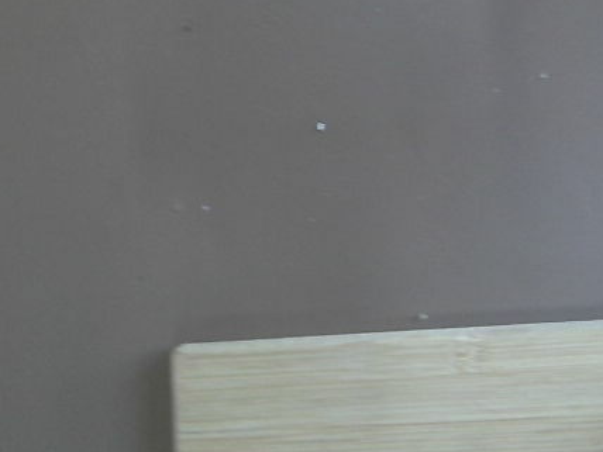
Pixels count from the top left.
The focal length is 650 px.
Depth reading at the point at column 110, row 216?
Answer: 13.6 inches
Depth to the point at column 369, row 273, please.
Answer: 13.0 inches
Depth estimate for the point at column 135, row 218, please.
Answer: 13.6 inches
